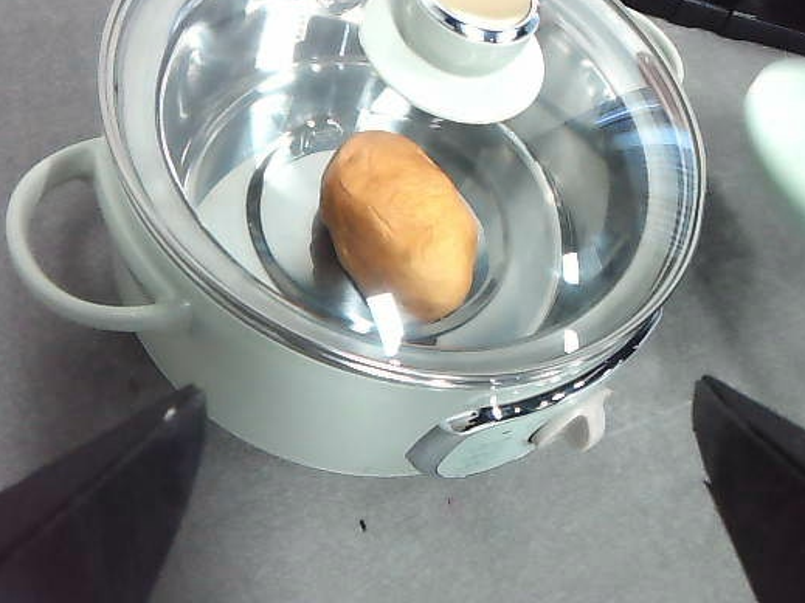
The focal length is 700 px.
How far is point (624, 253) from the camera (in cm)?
30.8
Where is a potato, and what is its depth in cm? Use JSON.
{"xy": [397, 216], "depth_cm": 29.6}
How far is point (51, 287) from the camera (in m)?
0.219
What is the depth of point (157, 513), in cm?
10.4
